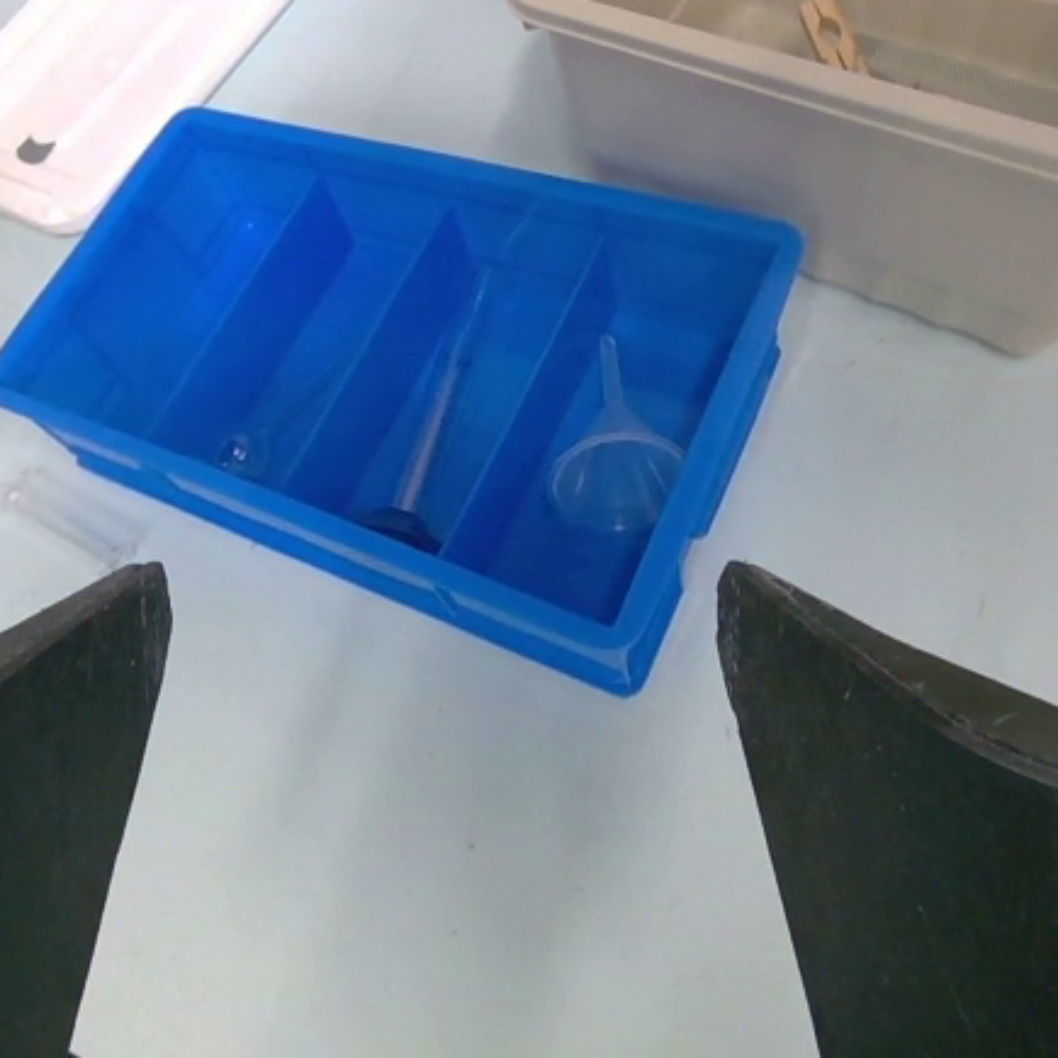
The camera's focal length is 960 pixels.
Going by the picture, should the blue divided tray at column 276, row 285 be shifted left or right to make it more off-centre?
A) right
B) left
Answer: B) left
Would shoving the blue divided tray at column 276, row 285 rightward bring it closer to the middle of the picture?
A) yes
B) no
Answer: A) yes
